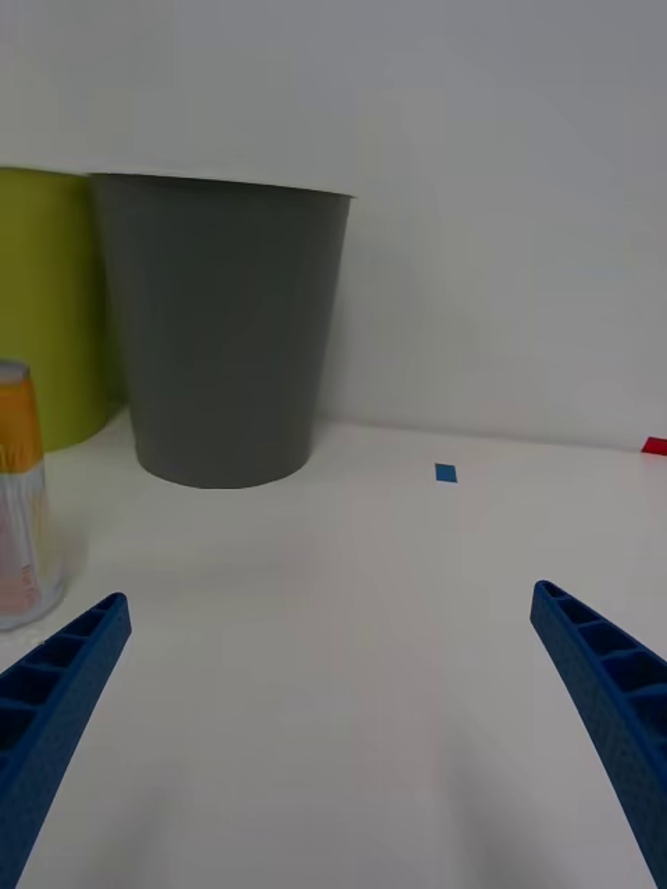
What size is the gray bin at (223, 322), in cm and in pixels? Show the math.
True size ~ 22.7 cm
Edges: (198, 486), (222, 182)
Size in the image = sqrt((222 - 198)**2 + (486 - 182)**2) = 305 px
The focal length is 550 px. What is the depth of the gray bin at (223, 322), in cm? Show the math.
Distance from the camera = focal length * true size / size in the image = 550 * 22.7 / 305 = 40.9 cm
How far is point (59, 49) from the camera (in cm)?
49.2
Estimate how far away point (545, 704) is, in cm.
26.2
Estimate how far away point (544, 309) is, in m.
0.543
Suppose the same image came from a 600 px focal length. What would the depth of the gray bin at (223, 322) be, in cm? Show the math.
Distance from the camera = focal length * true size / size in the image = 600 * 22.7 / 305 = 44.7 cm
